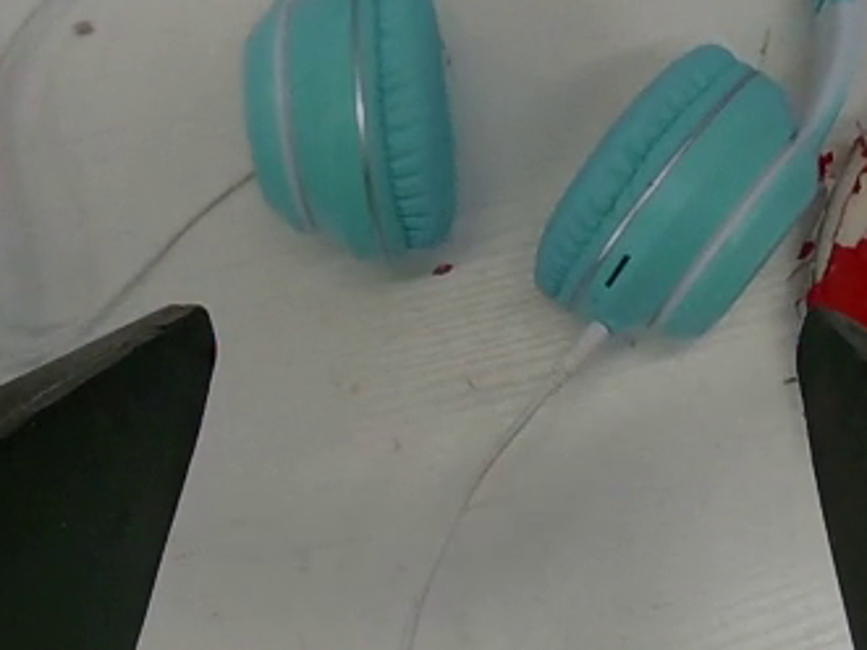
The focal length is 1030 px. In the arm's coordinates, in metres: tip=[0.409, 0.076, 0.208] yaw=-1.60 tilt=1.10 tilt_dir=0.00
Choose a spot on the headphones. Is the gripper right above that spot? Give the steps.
Headphones: at (357, 111)
Spot straight below the gripper: (560, 394)
Gap right in the picture ≈ -0.049 m
Gap up in the picture ≈ 0.069 m
Picture right, in the arm's axes = (cos(yaw), sin(yaw)) = (cos(-1.60), sin(-1.60)) = (-0.029, -1.000)
Picture up, in the arm's axes = (-sin(yaw), cos(yaw)) = (1.000, -0.029)
Move = gap right × picture right + gap up × picture up = -0.049 × (-0.029, -1.000) + 0.069 × (1.000, -0.029) = (0.070, 0.047) m
Goal = tip + move = (0.409, 0.076) + (0.070, 0.047) = (0.479, 0.123) m
Distance to move = √(0.070² + 0.047²) = 0.084 m
Lined up (within 0.02 m)? 0.084 ≥ 0.02, so no
